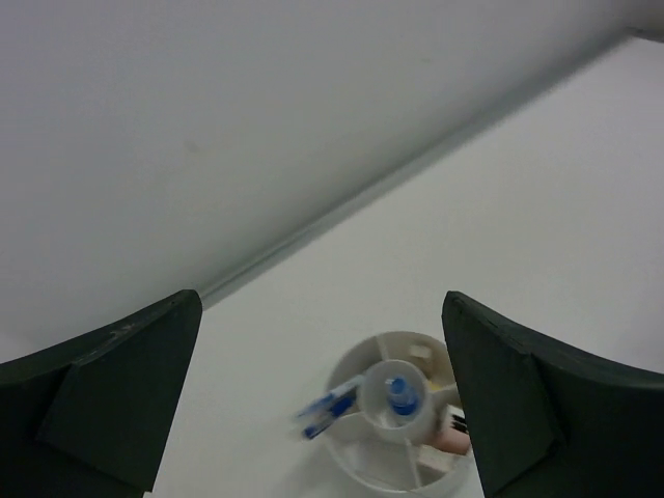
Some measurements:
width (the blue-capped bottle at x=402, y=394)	2.6 centimeters.
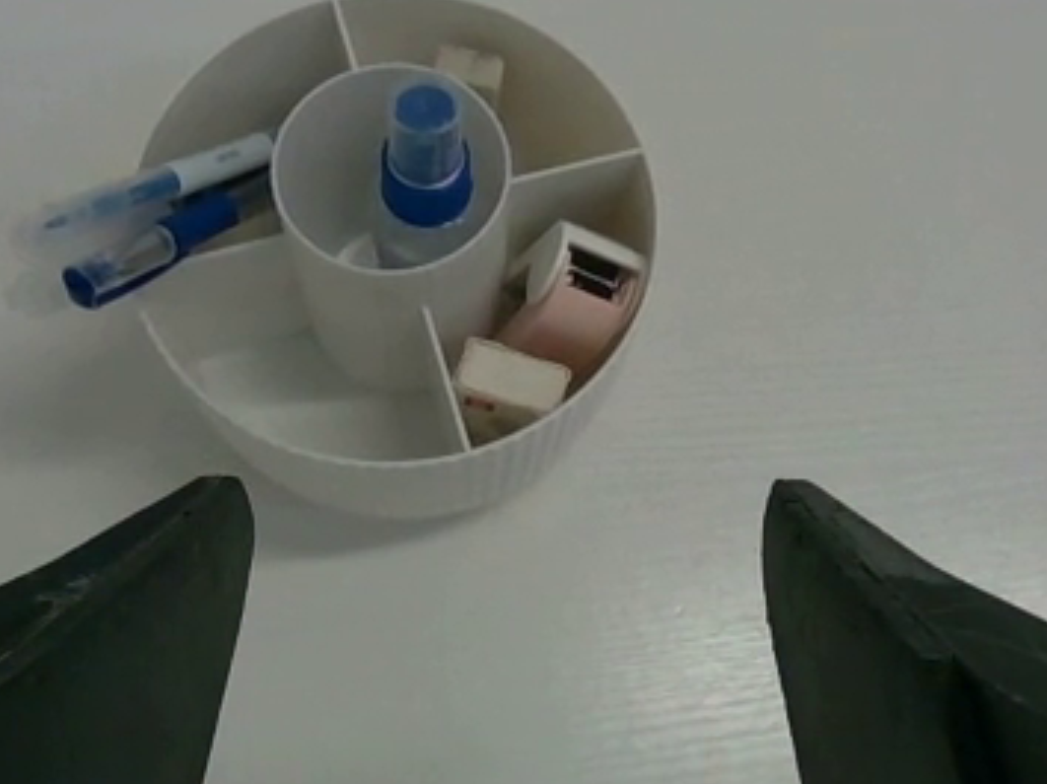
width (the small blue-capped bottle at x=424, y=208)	2.2 centimeters.
